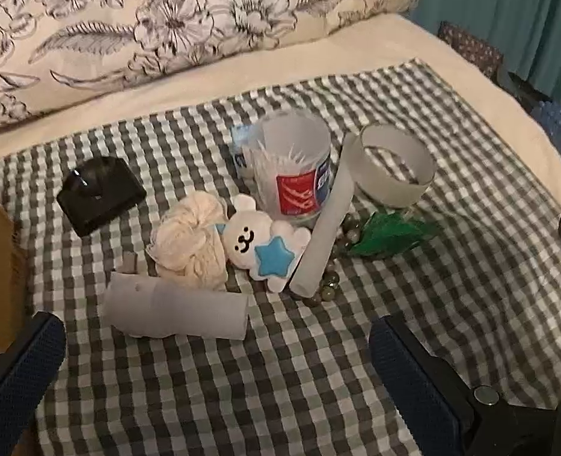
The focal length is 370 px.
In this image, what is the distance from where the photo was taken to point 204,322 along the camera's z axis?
240 mm

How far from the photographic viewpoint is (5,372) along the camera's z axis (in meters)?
0.065

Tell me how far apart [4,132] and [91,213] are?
0.250 m

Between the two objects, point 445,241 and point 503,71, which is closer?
point 445,241

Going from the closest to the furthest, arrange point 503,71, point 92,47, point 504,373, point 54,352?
point 54,352, point 504,373, point 92,47, point 503,71

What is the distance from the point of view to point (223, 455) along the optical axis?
0.202 meters

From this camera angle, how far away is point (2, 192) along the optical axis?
0.317m

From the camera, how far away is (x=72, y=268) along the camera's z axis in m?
0.275

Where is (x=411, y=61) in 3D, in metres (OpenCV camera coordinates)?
(0.190, -0.223, 0.455)

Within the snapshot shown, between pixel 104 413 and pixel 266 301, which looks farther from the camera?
pixel 266 301

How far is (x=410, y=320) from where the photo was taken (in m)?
0.267

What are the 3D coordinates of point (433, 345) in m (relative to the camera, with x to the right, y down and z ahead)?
(0.117, 0.087, 0.253)

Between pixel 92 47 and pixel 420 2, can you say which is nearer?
pixel 92 47

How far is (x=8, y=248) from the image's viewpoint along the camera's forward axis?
0.733 ft

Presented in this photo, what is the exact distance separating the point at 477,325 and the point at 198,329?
0.705 ft

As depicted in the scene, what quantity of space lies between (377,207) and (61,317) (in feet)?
0.937

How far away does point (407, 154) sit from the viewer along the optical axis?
362mm

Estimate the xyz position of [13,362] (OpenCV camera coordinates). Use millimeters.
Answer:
(-64, 35, 70)

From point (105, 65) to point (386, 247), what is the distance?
0.375 metres

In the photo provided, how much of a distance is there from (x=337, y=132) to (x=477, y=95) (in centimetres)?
25.2

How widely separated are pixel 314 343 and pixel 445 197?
0.200 meters

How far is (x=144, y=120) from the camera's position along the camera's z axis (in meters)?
0.387

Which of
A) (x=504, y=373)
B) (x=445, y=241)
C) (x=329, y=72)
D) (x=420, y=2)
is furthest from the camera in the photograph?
(x=420, y=2)
